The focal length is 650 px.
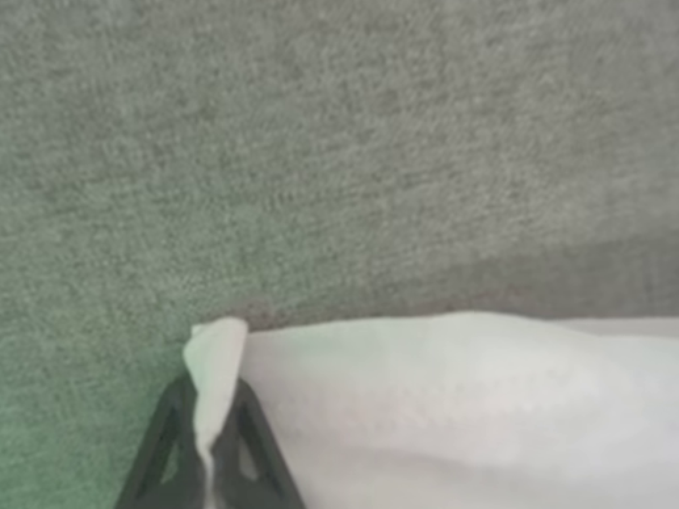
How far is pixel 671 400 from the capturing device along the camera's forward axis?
0.103 metres

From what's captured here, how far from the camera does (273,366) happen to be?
0.306 feet

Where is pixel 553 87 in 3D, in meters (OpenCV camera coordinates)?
(0.031, -0.025, 0.104)

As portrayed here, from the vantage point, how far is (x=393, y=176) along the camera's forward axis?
0.099 meters

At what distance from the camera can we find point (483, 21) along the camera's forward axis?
102 millimetres

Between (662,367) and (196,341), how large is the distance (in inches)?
2.68

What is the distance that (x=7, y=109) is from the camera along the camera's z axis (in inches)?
3.48

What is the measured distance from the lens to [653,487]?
0.345 ft

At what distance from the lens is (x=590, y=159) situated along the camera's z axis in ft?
0.341

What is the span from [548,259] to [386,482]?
0.041 metres

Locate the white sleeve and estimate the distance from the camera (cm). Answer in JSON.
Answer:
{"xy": [565, 466], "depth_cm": 10.2}

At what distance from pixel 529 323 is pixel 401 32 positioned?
46 millimetres

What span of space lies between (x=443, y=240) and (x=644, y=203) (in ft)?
0.099

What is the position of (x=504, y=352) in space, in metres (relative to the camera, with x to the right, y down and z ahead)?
(0.023, 0.014, 0.097)

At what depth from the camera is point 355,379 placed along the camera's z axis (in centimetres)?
9.5
